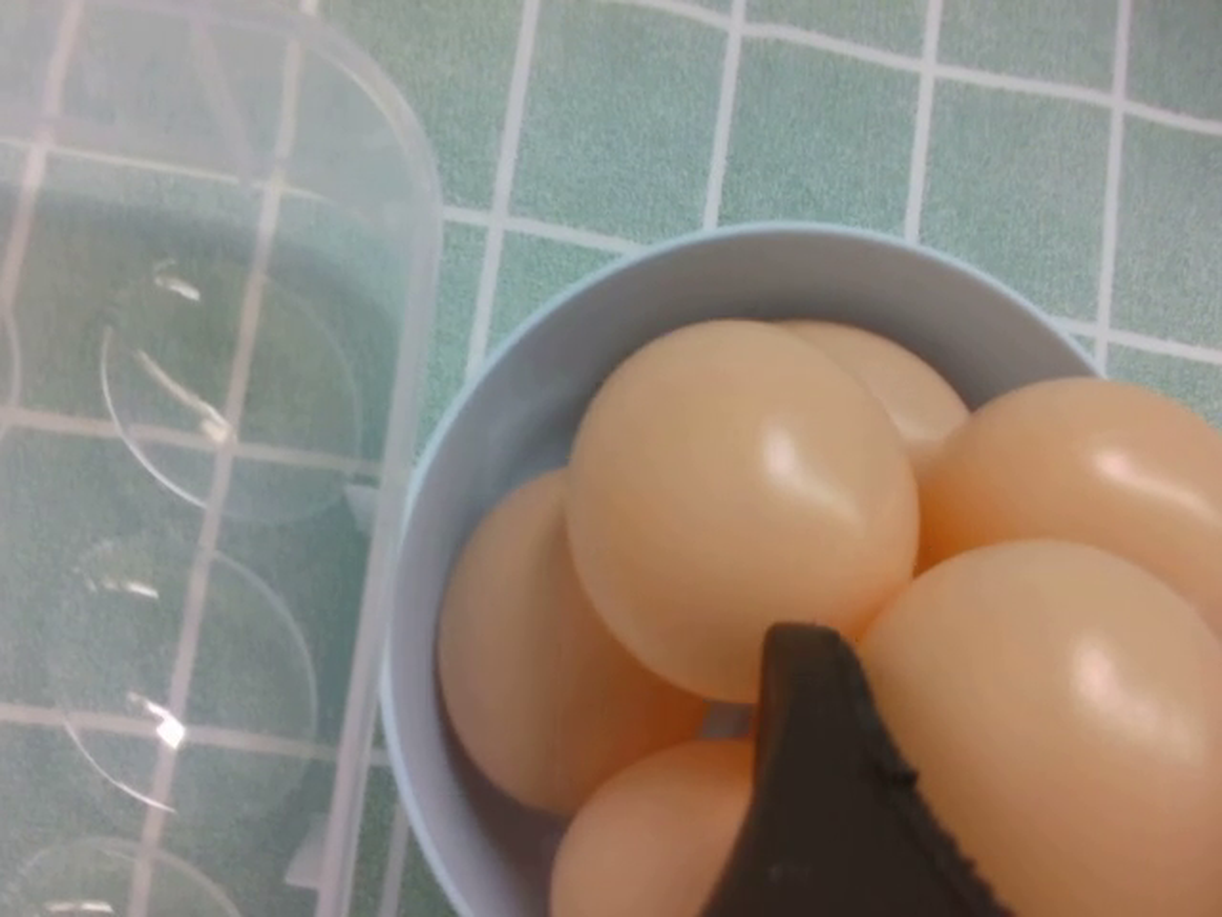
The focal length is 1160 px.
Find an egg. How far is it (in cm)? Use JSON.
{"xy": [554, 707], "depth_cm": 15.7}
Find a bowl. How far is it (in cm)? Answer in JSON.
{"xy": [506, 430], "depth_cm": 17.9}
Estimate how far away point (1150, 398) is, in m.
0.148
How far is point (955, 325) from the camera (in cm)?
18.1
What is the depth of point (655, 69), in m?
0.219
